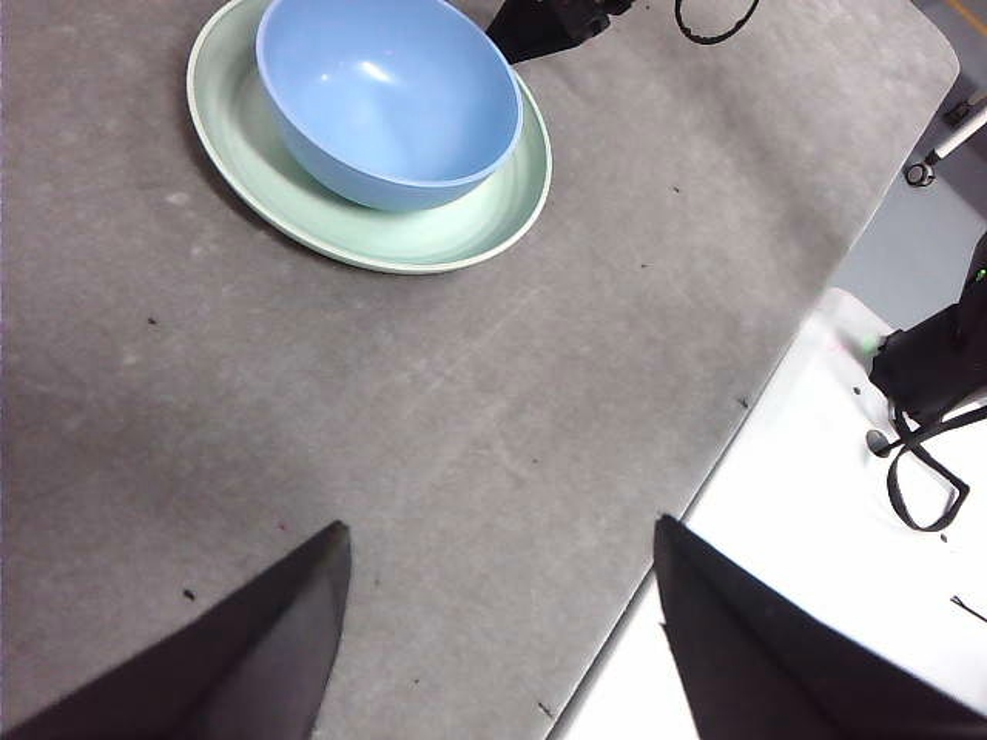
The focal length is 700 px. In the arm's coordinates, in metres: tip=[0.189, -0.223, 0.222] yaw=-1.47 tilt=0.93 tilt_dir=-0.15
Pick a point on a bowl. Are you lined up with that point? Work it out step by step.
Bowl: pixel (386, 96)
Where the gripper would land if it went straight down: (350, 680)
Gap right in the image ≈ -0.017 m, ignoring height (the point only appears right of the landing spot because of the viewpoint)
Gap up in the image ≈ 0.314 m
Image right, in the arm's axes = (cos(yaw), sin(yaw)) = (cos(-1.47), sin(-1.47)) = (0.101, -0.995)
Image up, in the arm's axes = (-sin(yaw), cos(yaw)) = (0.995, 0.101)
Move = gap right · image right + gap up · image up = -0.017 · (0.101, -0.995) + 0.314 · (0.995, 0.101) = (0.311, 0.049) m
New position = tip + move = (0.189, -0.223) + (0.311, 0.049) = (0.500, -0.174) m
Length of the move = √(0.311² + 0.049²) = 0.315 m
Lined up (within 0.02 m)? 0.315 ≥ 0.02, so no
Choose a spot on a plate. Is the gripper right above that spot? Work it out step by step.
Plate: pixel (417, 232)
Where the gripper would land if it went straight down: (350, 680)
Gap right in the image ≈ 0.009 m
Gap up in the image ≈ 0.226 m
Image right, in the arm's axes = (cos(yaw), sin(yaw)) = (cos(-1.47), sin(-1.47)) = (0.101, -0.995)
Image up, in the arm's axes = (-sin(yaw), cos(yaw)) = (0.995, 0.101)
Move = gap right · image right + gap up · image up = 0.009 · (0.101, -0.995) + 0.226 · (0.995, 0.101) = (0.226, 0.014) m
New position = tip + move = (0.189, -0.223) + (0.226, 0.014) = (0.415, -0.209) m
Length of the move = √(0.226² + 0.014²) = 0.226 m
Lined up (within 0.02 m)? 0.226 ≥ 0.02, so no
